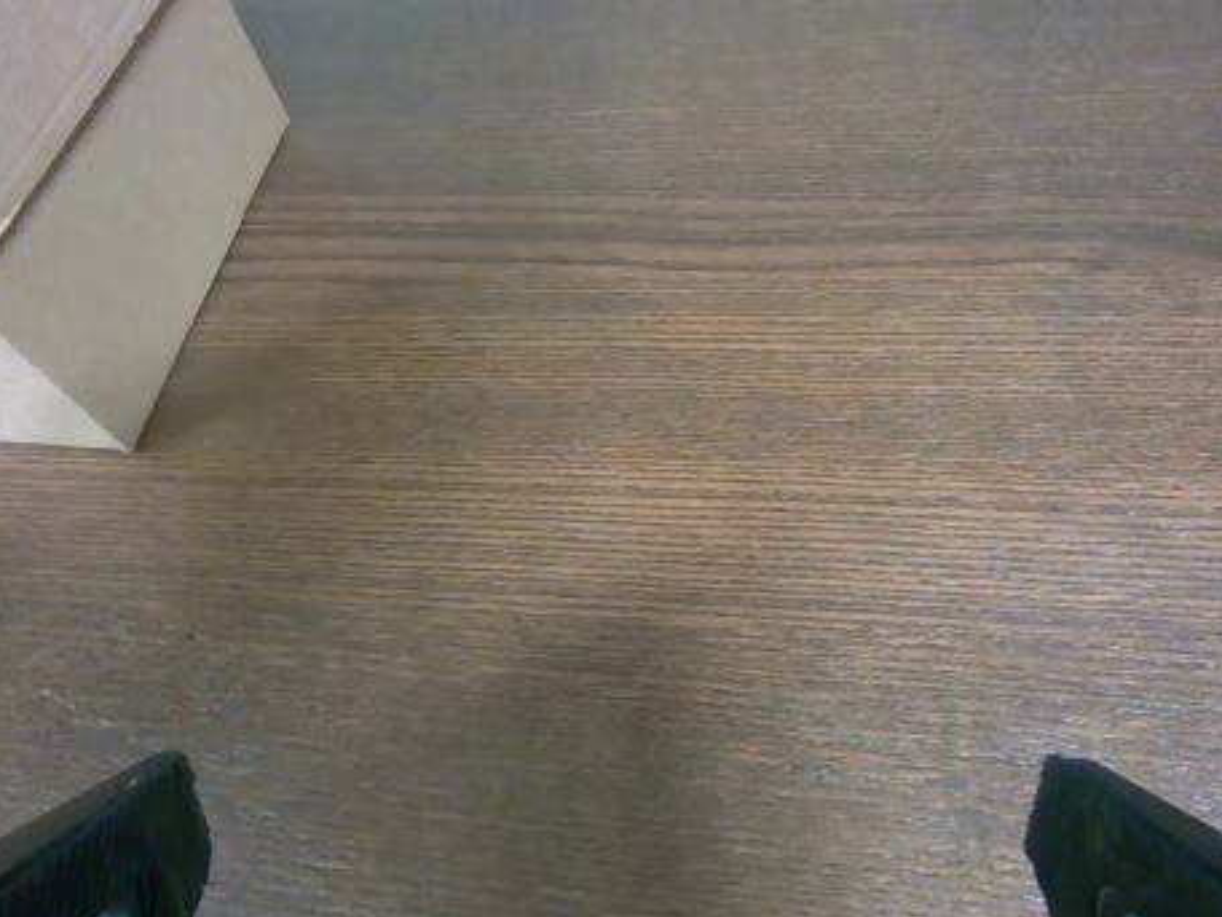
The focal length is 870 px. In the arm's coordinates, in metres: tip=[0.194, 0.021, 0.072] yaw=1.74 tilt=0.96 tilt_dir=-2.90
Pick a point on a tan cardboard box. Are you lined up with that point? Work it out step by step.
Tan cardboard box: at (28, 143)
Where the gripper would land if it went straight down: (669, 878)
Error right in the image ~ -0.134 m
Error up in the image ~ 0.142 m
Image right, in the arm's axes = (cos(yaw), sin(yaw)) = (cos(1.74), sin(1.74)) = (-0.168, 0.986)
Image up, in the arm's axes = (-sin(yaw), cos(yaw)) = (-0.986, -0.168)
Move = error right * image right + error up * image up = -0.134 * (-0.168, 0.986) + 0.142 * (-0.986, -0.168) = (-0.117, -0.156) m
Target = tip + move = (0.194, 0.021) + (-0.117, -0.156) = (0.077, -0.135) m
Length of the move = sqrt((-0.117)**2 + (-0.156)**2) = 0.195 m
Lined up (within 0.02 m)? 0.195 >= 0.02, so no
